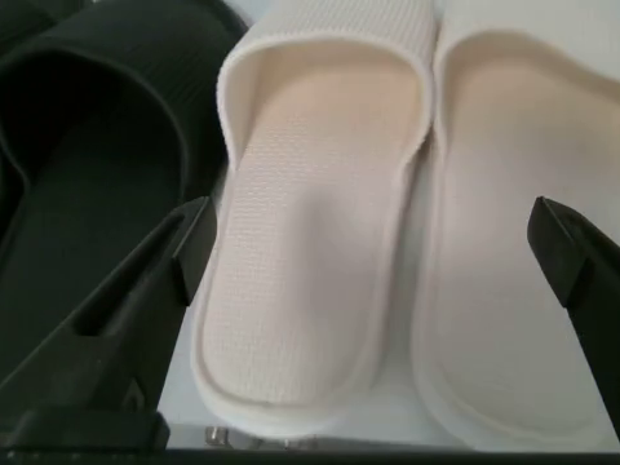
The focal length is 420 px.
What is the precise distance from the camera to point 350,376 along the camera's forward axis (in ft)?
0.545

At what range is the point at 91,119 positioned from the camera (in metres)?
0.224

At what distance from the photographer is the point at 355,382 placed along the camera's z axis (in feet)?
0.541

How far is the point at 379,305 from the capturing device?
17.5 centimetres

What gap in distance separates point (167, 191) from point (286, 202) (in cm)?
5.5

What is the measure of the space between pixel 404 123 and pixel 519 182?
0.059m

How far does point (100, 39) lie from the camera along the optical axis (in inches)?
6.96

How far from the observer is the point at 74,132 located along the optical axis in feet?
0.730

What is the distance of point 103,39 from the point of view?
177mm

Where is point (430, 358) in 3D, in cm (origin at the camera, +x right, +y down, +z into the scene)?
(4.9, 5.1, 16.5)

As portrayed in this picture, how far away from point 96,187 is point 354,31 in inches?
5.50

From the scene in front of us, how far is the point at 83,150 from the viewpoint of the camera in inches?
8.56

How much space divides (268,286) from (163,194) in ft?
0.219

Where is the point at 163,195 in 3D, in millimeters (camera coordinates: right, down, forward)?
(-68, -17, 201)

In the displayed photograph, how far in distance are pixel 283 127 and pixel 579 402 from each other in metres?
0.174

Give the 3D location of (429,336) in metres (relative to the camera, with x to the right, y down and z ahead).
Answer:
(0.049, 0.043, 0.168)

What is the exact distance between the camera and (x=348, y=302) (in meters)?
0.177
